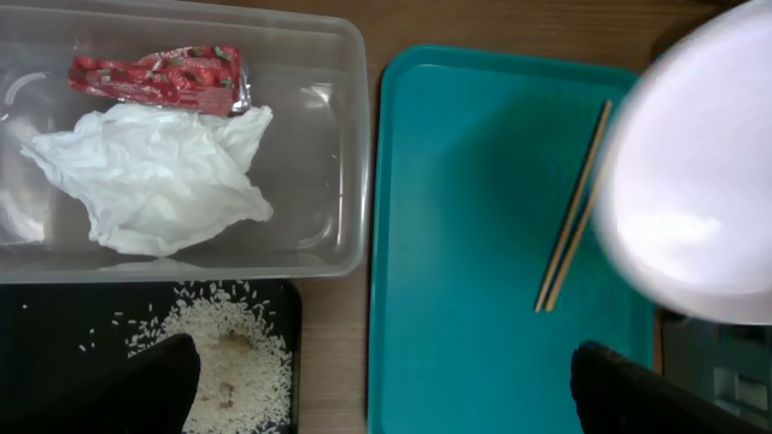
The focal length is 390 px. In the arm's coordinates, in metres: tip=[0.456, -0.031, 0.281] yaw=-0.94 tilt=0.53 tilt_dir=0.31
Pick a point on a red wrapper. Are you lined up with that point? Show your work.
Red wrapper: at (163, 74)
Where the gripper would land: (332, 269)
Error right in the picture ≈ -0.140 m
Error up in the picture ≈ 0.158 m
Picture right, in the arm's axes = (cos(yaw), sin(yaw)) = (cos(-0.94), sin(-0.94)) = (0.590, -0.808)
Picture up, in the arm's axes = (-sin(yaw), cos(yaw)) = (0.808, 0.590)
Move = error right × picture right + error up × picture up = -0.140 × (0.590, -0.808) + 0.158 × (0.808, 0.590) = (0.045, 0.206) m
New position = tip + move = (0.456, -0.031) + (0.045, 0.206) = (0.501, 0.175) m
Distance to move = √(0.045² + 0.206²) = 0.211 m
Lined up (within 0.02 m)? 0.211 ≥ 0.02, so no
